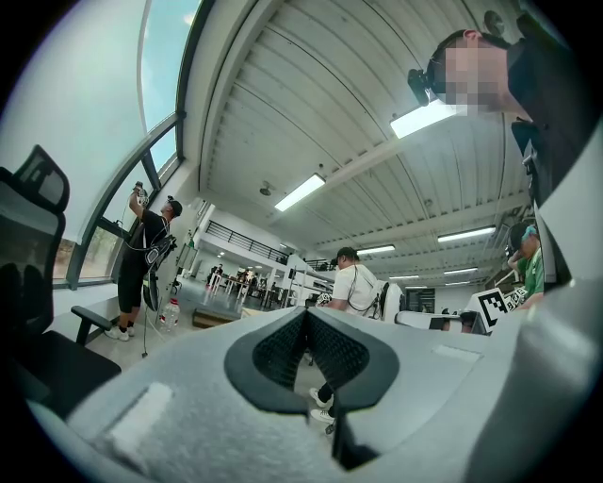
What is the distance between the camera and the surface at (263,270)?
(a) 9.25 m
(b) 2.60 m
(c) 4.91 m
(d) 17.43 m
(c) 4.91 m
Which is closest to the camera between the surface at (179,168) and the surface at (416,264)?
(a) the surface at (416,264)
(b) the surface at (179,168)
(b) the surface at (179,168)
Estimate the distance between the camera and the surface at (392,117).
(a) 1.05 m
(b) 0.41 m
(c) 0.25 m
(d) 0.65 m
(a) 1.05 m
is the camera less than 9 m away from the surface at (234,258)
(a) Yes
(b) No
(a) Yes
